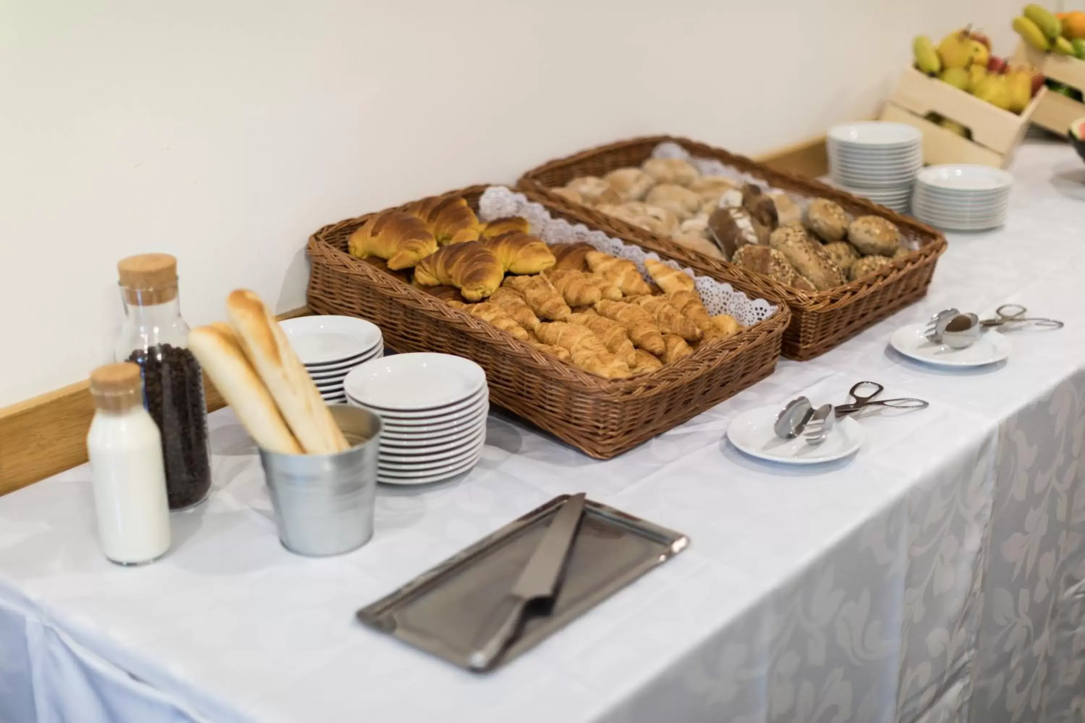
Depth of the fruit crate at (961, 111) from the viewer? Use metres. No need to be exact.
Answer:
3.13 m
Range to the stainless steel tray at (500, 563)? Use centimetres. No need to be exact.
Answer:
186 cm
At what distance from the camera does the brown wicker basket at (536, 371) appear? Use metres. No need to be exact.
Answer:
2.08 m
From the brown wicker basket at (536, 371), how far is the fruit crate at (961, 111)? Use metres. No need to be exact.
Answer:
1.38 m
